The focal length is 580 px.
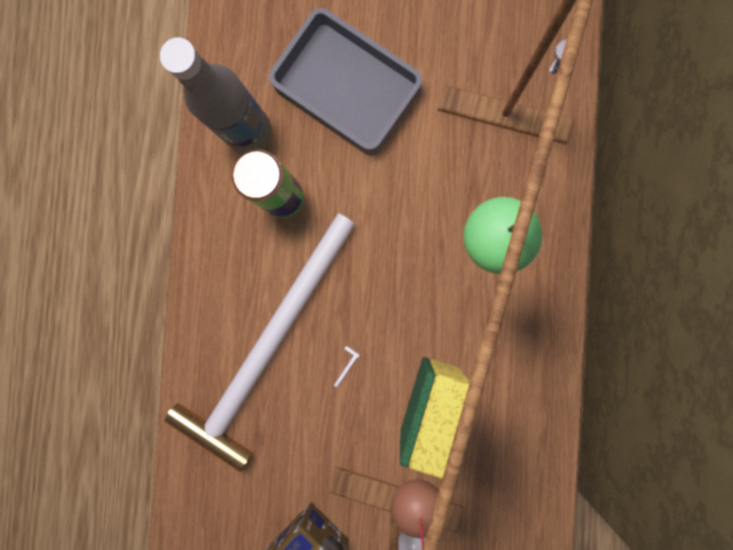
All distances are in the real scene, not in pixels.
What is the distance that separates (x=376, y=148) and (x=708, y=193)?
0.474m

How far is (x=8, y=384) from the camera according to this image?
1.365 m

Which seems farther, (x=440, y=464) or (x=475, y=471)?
(x=475, y=471)

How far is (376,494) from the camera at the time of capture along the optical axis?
690 millimetres

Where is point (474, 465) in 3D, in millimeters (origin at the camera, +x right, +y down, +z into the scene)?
(129, 228, 696)

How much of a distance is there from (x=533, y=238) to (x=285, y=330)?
371 mm

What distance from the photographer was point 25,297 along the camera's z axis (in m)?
1.370

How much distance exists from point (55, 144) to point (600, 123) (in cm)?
125.7

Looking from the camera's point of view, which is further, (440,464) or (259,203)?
(259,203)

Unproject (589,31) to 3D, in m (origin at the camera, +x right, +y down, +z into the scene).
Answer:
(0.270, -0.295, 0.706)

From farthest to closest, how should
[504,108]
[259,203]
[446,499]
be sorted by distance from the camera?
[504,108], [259,203], [446,499]

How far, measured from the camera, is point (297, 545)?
63.0cm

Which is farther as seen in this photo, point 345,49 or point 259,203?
point 345,49

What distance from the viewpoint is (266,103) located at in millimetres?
728

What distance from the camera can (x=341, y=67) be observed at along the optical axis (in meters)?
0.720

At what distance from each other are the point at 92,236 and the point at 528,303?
1.078m

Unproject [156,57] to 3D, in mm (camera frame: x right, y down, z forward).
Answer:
(-495, -511, 1372)

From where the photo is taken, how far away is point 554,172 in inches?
27.66

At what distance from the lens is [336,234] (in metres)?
0.691

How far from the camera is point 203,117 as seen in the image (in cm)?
58.4

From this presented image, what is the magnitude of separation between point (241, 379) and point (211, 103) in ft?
1.041

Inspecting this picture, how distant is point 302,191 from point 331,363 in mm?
213

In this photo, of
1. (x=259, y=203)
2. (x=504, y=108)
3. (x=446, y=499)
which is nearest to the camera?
(x=446, y=499)
